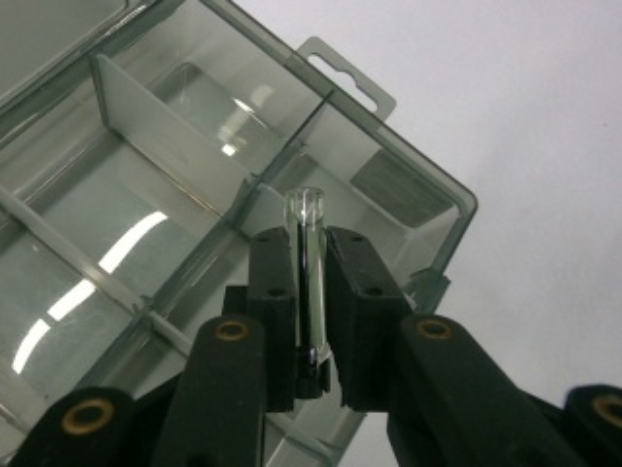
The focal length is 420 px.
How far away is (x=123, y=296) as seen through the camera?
0.135m

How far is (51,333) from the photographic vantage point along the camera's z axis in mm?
135

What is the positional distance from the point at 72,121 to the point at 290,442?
14.4cm

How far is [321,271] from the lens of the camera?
9.0cm

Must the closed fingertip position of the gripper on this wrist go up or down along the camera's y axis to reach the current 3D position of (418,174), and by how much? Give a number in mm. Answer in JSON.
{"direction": "up", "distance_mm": 29}

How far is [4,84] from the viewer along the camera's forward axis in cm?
14.8

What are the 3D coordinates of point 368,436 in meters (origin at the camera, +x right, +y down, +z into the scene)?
(0.021, 0.075, 0.158)

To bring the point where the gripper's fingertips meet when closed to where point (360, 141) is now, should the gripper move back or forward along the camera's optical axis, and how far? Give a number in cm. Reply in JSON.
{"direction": "forward", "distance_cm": 4.7}

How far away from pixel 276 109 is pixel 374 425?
12.9 cm

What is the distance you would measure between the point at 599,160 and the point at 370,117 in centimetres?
15.6

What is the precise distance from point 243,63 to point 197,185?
53mm

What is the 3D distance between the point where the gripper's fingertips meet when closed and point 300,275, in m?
0.024

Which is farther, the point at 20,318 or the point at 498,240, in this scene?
the point at 498,240

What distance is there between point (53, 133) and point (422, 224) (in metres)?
0.148

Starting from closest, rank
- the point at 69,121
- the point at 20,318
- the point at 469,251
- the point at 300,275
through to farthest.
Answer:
1. the point at 300,275
2. the point at 20,318
3. the point at 69,121
4. the point at 469,251

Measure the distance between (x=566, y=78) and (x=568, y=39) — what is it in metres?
0.030

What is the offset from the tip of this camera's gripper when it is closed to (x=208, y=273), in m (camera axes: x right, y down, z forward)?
(-0.037, 0.007, 0.041)

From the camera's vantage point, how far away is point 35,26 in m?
0.158

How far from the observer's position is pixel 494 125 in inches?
8.75

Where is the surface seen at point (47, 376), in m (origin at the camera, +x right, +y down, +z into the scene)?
(-0.087, 0.047, 0.131)

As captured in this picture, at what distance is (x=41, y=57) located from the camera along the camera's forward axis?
15.6 cm

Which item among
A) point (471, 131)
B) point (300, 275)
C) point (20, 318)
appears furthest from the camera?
point (471, 131)

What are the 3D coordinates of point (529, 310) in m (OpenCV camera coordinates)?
(0.097, 0.034, 0.197)

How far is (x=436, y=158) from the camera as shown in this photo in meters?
0.205

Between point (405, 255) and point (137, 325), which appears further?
point (405, 255)

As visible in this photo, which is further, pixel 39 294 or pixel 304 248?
pixel 39 294

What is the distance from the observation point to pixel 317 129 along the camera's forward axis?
168 mm
